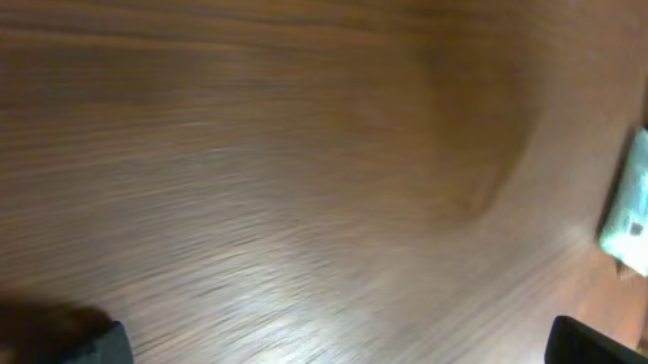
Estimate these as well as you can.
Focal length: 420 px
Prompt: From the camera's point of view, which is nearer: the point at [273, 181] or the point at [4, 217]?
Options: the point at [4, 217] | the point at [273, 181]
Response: the point at [4, 217]

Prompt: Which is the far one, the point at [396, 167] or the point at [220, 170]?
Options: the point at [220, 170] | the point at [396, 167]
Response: the point at [396, 167]

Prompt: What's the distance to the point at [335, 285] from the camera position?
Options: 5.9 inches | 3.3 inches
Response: 5.9 inches

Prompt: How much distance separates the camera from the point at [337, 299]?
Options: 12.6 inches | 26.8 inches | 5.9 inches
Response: 5.9 inches

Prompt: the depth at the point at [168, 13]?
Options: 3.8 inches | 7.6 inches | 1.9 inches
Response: 3.8 inches

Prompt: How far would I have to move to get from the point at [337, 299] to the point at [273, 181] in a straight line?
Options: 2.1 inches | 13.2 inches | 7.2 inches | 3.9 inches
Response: 2.1 inches

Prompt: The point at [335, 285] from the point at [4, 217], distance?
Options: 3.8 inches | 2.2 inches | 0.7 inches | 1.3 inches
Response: 3.8 inches

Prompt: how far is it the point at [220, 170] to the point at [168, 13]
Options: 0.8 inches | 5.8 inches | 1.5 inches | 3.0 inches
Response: 1.5 inches

